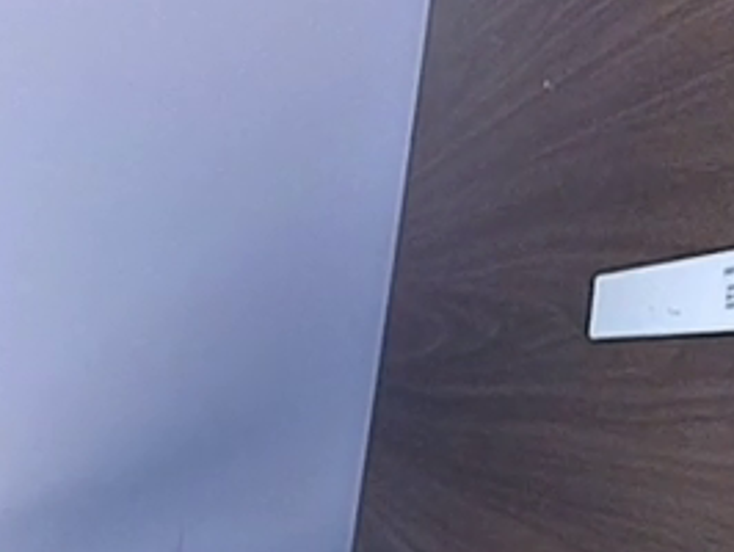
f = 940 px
the surface at (150,23) depth estimate: 0.796 meters
farther from camera (the surface at (412,189) vs the surface at (503,412)): The surface at (412,189)
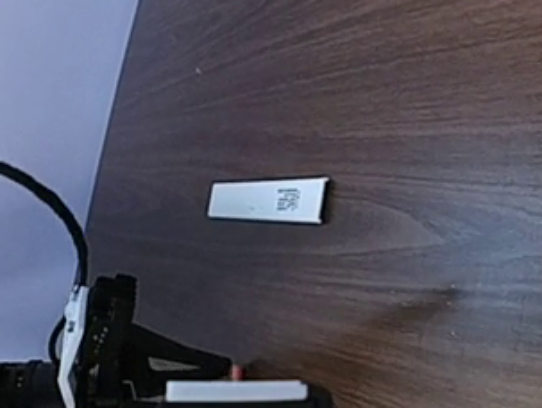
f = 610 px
the surface at (58,76) depth estimate: 0.833 meters
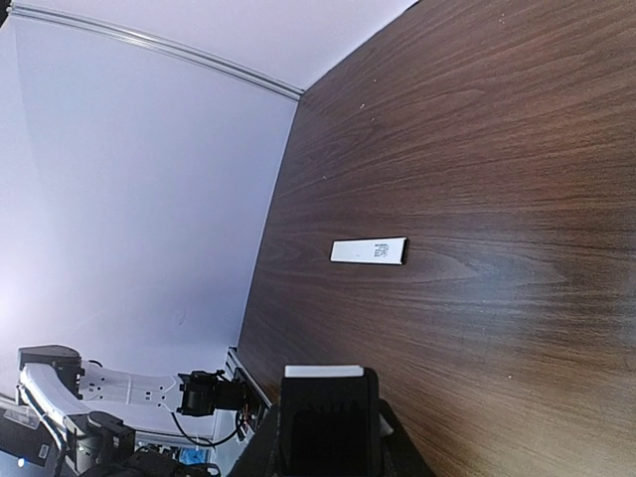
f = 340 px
the surface at (438,442) depth estimate: 0.240 meters
